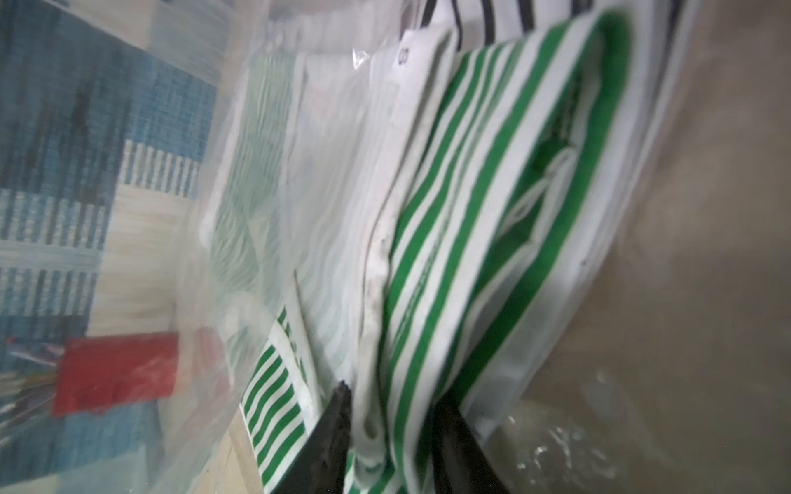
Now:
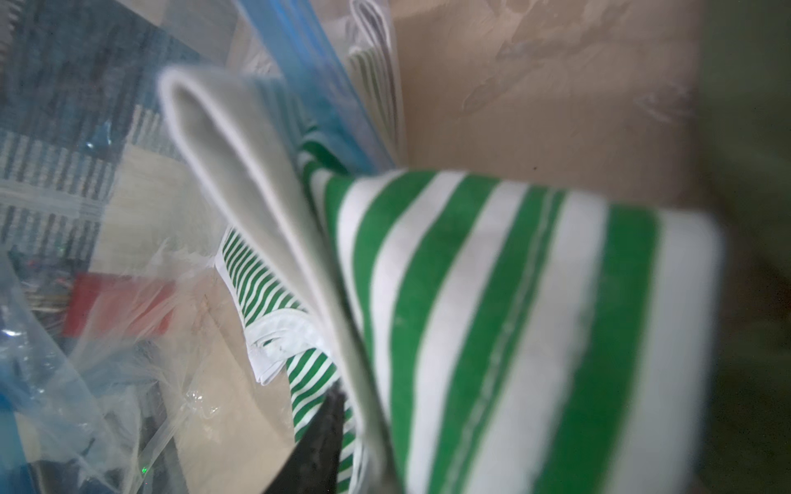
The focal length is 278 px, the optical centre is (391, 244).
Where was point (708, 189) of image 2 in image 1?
out of view
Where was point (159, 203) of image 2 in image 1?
[159, 244]
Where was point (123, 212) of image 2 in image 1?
[121, 258]
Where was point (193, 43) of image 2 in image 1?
[183, 65]
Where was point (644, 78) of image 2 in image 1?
out of view
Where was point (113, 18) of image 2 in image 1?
[94, 47]
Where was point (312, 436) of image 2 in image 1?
on the gripper
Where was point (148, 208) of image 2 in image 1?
[147, 251]
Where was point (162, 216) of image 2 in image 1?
[164, 257]
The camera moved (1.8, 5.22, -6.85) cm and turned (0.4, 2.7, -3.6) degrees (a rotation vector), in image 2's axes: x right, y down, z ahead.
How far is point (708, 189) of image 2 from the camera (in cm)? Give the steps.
In image 1: out of view, so can't triangulate
Depth ≈ 8.7 cm
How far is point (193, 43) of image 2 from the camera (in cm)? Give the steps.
In image 1: (183, 65)
Lens distortion: small, but non-square pixels can throw off triangulation
Depth ≈ 55.6 cm
